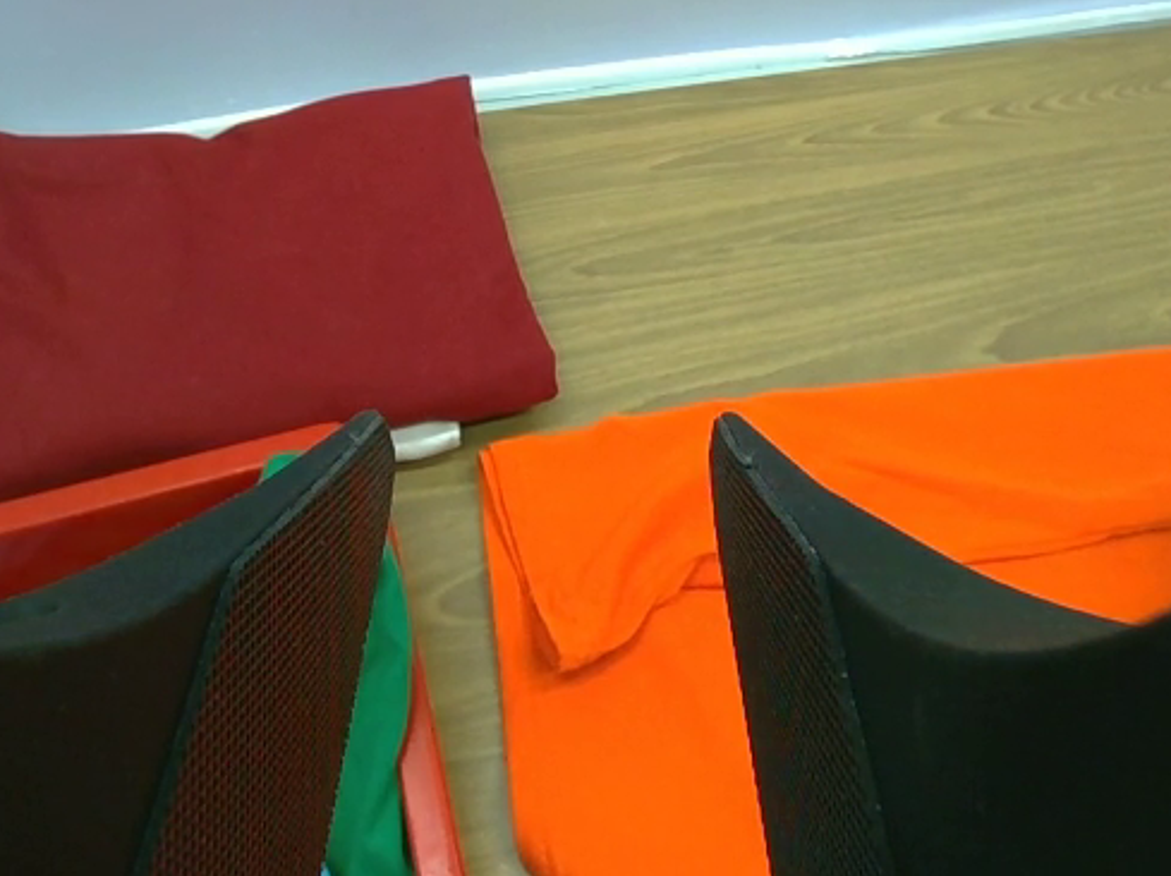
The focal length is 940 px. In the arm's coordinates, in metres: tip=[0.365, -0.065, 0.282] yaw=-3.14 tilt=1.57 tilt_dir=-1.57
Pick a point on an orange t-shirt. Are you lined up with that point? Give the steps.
Orange t-shirt: pixel (1124, 487)
Spot straight below the gripper: (564, 811)
Offset right in the picture ≈ 0.256 m
Offset up in the picture ≈ 0.135 m
Picture right, in the arm's axes = (cos(yaw), sin(yaw)) = (cos(-3.14), sin(-3.14)) = (-1.000, -0.002)
Picture up, in the arm's axes = (-sin(yaw), cos(yaw)) = (0.002, -1.000)
Move = offset right × picture right + offset up × picture up = 0.256 × (-1.000, -0.002) + 0.135 × (0.002, -1.000) = (-0.256, -0.136) m
Goal = tip + move = (0.365, -0.065) + (-0.256, -0.136) = (0.109, -0.201) m
Length of the move = √((-0.256)² + (-0.136)²) = 0.290 m
Lined up (within 0.02 m)? 0.290 ≥ 0.02, so no
